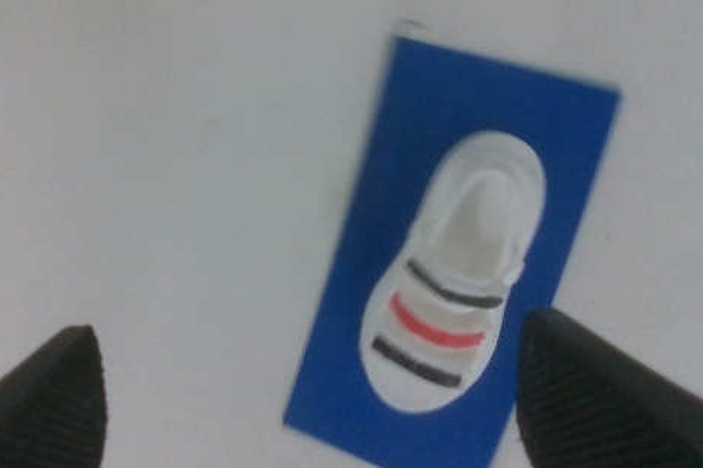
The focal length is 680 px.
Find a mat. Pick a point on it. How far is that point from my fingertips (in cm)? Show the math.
Where the fingertips would meet: pixel (315, 375), depth ~ 11.9 cm
Mat: pixel (346, 333), depth ~ 32.9 cm
Ahead = object depth - fingertip depth = 32.9 - 11.9 = 21.0 cm
Right of the fingertips ~ 2.2 cm
Down from the fingertips ~ 3.5 cm
Straight-line distance = sqrt(ahead**2 + right**2 + down**2) = sqrt(21.0**2 + 2.2**2 + 3.5**2) = 21.4 cm
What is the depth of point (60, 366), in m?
0.099
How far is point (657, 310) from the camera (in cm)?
29.5
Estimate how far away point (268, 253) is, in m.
0.341
